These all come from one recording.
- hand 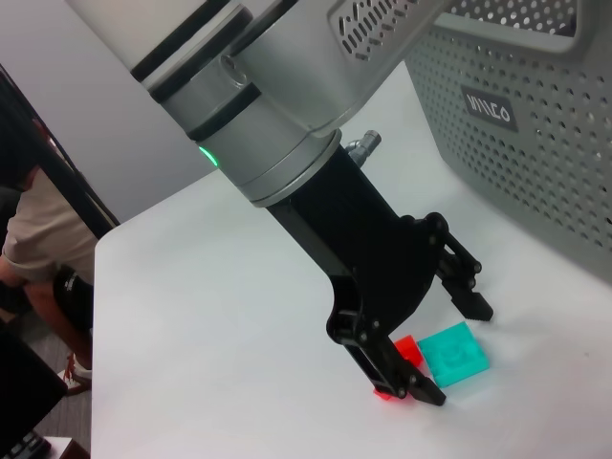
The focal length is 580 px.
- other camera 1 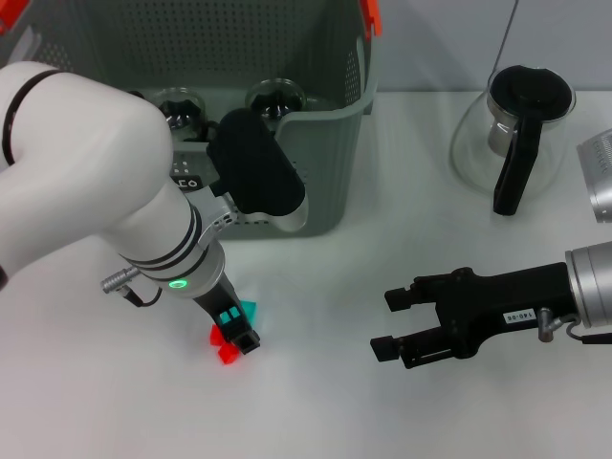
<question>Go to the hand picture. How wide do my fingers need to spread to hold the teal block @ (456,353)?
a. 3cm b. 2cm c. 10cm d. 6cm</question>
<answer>a</answer>
